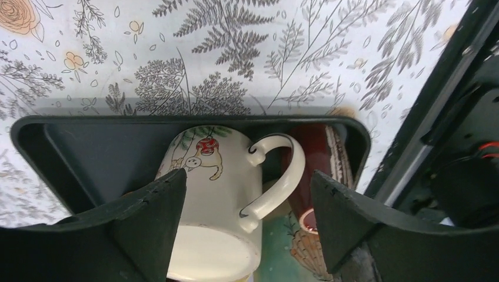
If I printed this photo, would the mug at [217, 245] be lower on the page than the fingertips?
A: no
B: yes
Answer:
B
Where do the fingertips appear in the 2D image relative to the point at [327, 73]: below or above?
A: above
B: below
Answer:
B
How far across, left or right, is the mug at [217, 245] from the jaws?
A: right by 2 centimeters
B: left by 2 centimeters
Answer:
B
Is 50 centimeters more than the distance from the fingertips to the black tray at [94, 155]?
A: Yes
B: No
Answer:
A
